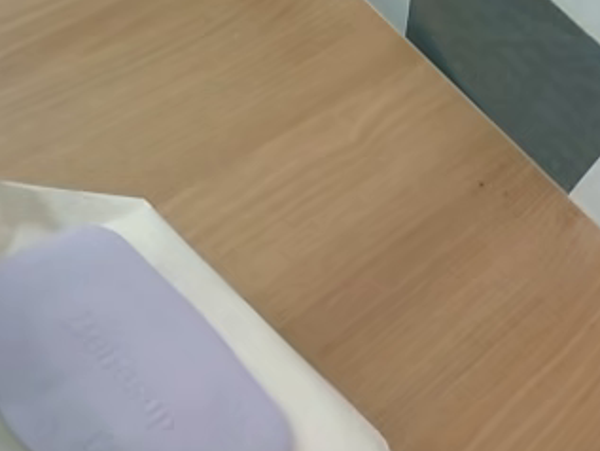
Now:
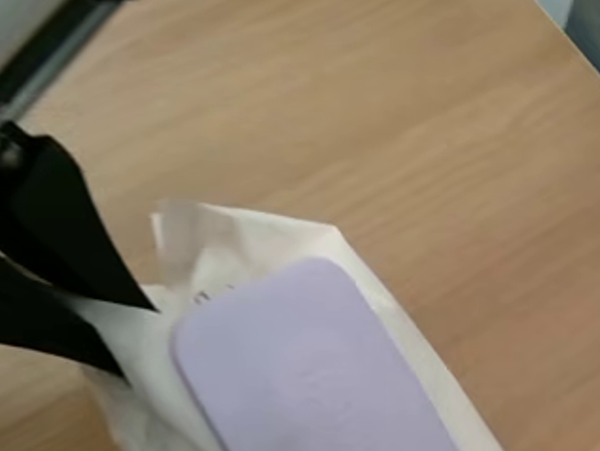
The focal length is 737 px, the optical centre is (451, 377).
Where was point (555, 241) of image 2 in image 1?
[418, 242]
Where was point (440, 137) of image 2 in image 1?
[293, 151]
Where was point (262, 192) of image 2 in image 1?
hidden
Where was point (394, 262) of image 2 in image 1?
[258, 279]
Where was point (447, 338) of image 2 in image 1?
[319, 348]
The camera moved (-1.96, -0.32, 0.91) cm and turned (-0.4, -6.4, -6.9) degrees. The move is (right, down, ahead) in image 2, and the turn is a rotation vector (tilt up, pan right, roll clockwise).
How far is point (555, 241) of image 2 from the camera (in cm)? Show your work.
Same point in image 1: (418, 242)
Lens distortion: small
Corrected for the turn = (418, 242) rotated by (0.4, 6.4, 6.9) degrees = (517, 238)
Disparity in x = 517 - 555 = -38 px
Pixels from centre = 517 - 451 = 66 px
Depth = (focal length * move right - pixels from centre * move ahead) / disparity = (737 * (-1.96) - 66 * 0.91) / (-38) = (-1444.52 - 60.06) / (-38) = -1504.58 / (-38) = 39.6 cm
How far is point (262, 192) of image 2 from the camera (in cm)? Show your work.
Same point in image 1: hidden, so can't triangulate
Depth by eye: about 34.6 cm
